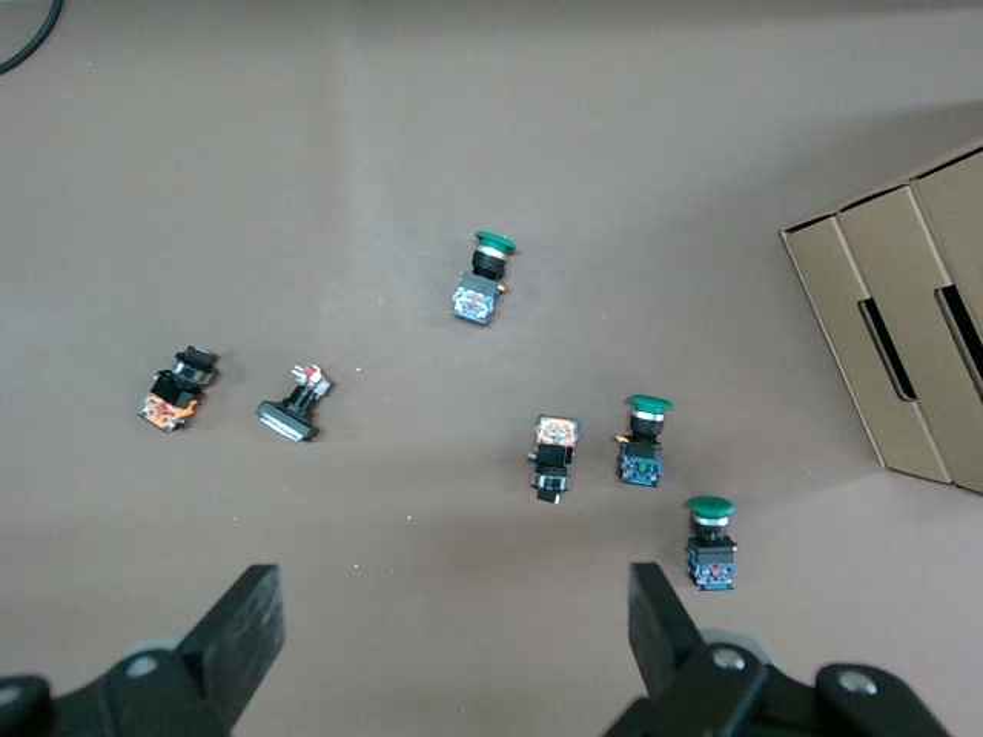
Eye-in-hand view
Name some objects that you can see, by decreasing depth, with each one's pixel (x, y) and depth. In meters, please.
1. small robot figure: [556, 438], 0.523 m
2. small robot figure: [641, 452], 0.522 m
3. small robot figure: [473, 300], 0.520 m
4. small robot figure: [291, 416], 0.520 m
5. small robot figure: [711, 567], 0.518 m
6. small robot figure: [174, 396], 0.518 m
7. cardboard box: [891, 277], 0.423 m

